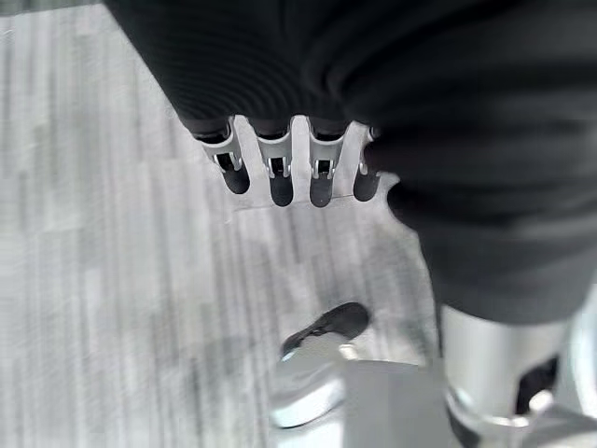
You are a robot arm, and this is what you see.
How much further from the lens than pixel (328,376) is pixel (68,328)? -> Approx. 35.9 centimetres.
is the camera less than 20 centimetres away from pixel (6,329) -> No.
Find which of pixel (219,206) and pixel (221,91) lies farther from the camera. -> Pixel (219,206).
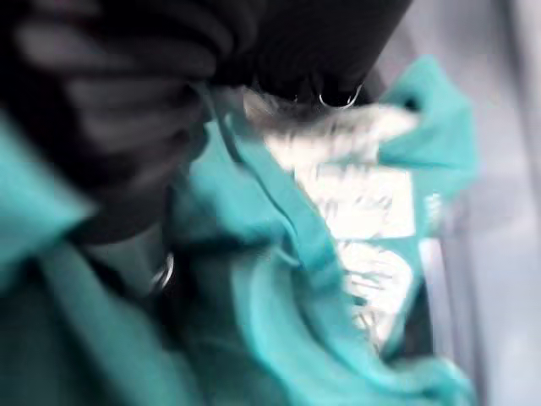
How much further from the lens than pixel (30,326) is pixel (527,299)? -> Approx. 9.8 centimetres.
is the camera less than 40 centimetres away from pixel (513,258) -> Yes.
